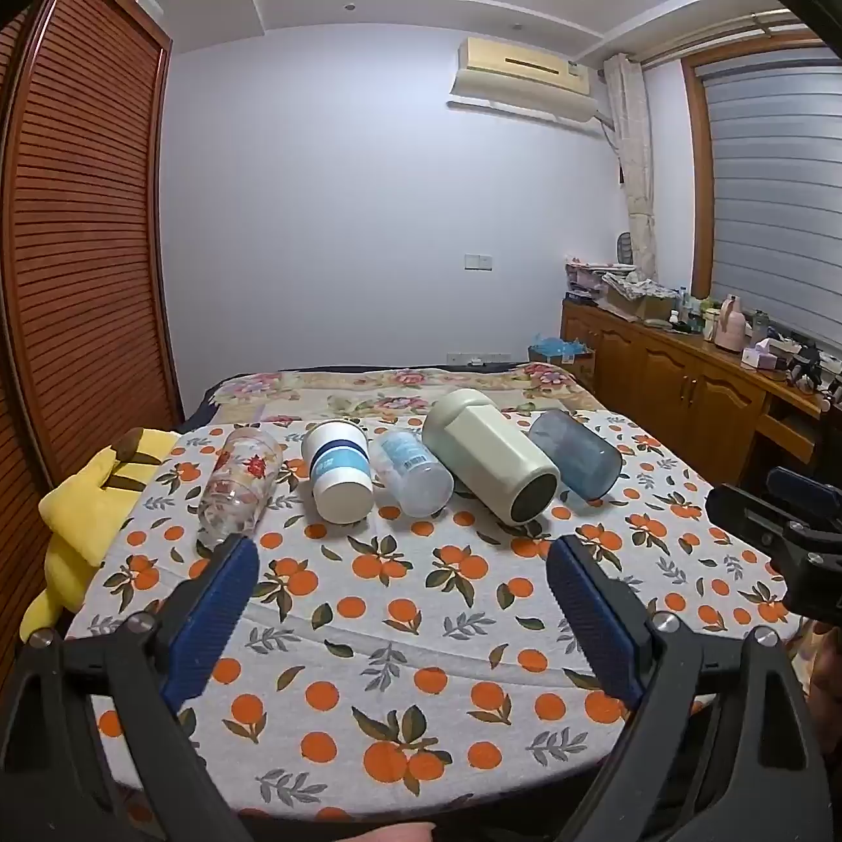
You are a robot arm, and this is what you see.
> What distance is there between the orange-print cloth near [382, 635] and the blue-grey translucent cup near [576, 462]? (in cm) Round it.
Around 26 cm.
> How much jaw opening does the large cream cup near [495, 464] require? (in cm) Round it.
Around 7 cm.
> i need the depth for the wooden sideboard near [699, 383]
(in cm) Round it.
Around 130 cm.
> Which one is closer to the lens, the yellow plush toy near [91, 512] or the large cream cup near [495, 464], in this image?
The large cream cup.
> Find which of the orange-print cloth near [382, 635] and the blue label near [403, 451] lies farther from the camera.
The blue label.
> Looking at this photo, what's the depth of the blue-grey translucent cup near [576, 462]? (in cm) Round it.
Around 38 cm.
